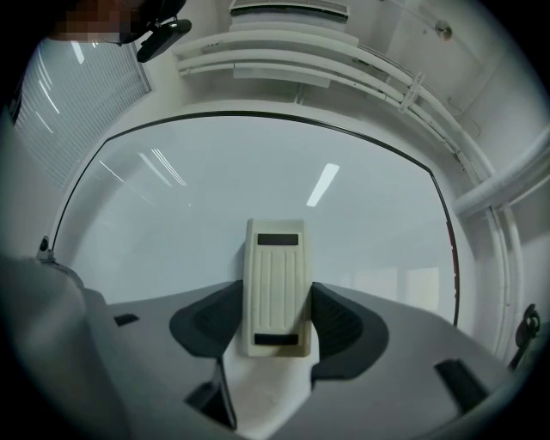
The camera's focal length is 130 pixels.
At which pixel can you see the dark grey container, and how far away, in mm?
I can't answer that: there isn't a dark grey container in the photo.

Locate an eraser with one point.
(275, 276)

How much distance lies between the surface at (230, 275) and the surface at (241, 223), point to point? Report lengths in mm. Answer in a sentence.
The actual distance between the surface at (230, 275) and the surface at (241, 223) is close to 57 mm.

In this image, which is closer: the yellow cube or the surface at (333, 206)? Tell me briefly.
I don't see a yellow cube.

